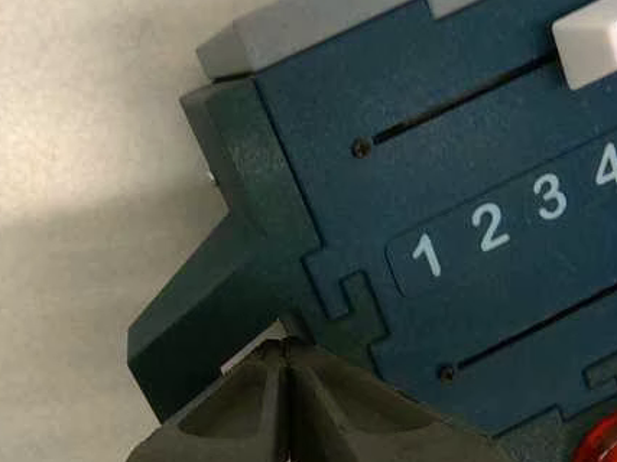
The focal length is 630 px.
Prompt: What's the z-distance of the point at 201,288 from the camera?
Response: 12.5 cm

Prompt: Depth to the point at 253,301, please.
Response: 12.4 cm

Prompt: Identify the one closer to the camera: the point at 426,114 or the point at 415,448.
Response: The point at 415,448

Prompt: For the log: distance between the point at 457,386 and the point at 201,288?
Response: 6.2 cm

Prompt: Depth estimate for the point at 457,386, please.
Response: 14.2 cm

